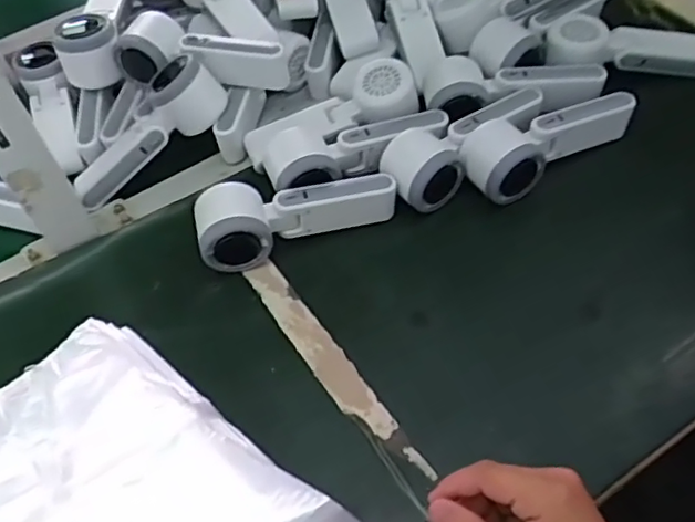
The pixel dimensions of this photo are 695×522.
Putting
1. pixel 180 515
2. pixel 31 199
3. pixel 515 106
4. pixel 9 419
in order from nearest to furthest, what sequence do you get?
pixel 180 515, pixel 9 419, pixel 31 199, pixel 515 106

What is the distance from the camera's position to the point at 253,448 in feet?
1.45

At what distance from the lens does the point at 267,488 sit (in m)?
0.41

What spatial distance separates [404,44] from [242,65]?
160 mm

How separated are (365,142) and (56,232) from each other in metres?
0.27

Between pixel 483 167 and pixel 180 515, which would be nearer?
pixel 180 515

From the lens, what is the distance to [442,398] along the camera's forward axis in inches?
26.68

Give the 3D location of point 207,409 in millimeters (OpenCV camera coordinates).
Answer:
(-96, 102, 459)

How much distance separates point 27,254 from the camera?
0.59m

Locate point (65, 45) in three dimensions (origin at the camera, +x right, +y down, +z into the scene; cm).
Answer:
(-26.7, -20.4, 63.5)

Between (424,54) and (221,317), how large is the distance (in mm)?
317

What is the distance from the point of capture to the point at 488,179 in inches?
22.01

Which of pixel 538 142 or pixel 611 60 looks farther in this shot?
pixel 611 60

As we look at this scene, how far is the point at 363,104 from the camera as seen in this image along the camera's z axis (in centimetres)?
61.6

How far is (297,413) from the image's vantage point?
0.49 m

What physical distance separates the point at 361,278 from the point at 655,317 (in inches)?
11.91

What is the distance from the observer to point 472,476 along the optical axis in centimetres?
39.1

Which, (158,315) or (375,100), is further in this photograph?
(375,100)

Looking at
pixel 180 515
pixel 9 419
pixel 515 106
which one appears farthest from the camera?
pixel 515 106

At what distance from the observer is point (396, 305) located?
0.68 meters

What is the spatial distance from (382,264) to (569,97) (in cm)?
24.5

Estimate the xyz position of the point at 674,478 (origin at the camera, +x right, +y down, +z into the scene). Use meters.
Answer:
(0.474, 0.315, 0.972)

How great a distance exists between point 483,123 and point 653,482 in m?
0.71
